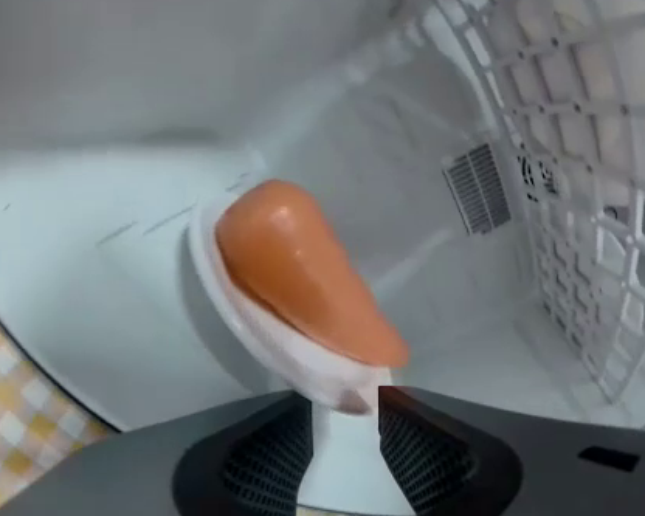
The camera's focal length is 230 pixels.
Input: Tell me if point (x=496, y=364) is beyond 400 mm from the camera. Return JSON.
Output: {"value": false}
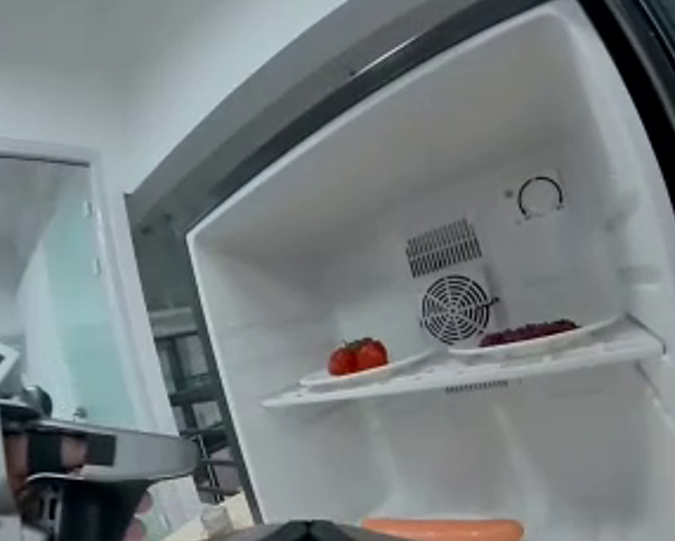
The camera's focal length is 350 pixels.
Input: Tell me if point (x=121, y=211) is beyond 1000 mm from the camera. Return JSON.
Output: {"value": true}
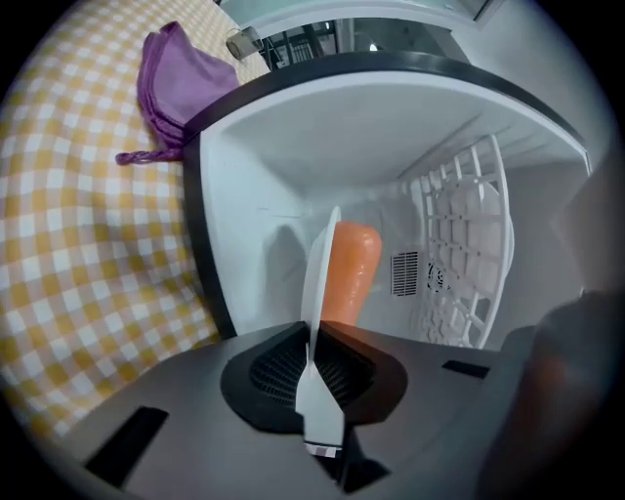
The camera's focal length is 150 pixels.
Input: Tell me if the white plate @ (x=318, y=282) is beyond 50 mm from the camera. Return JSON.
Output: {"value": true}
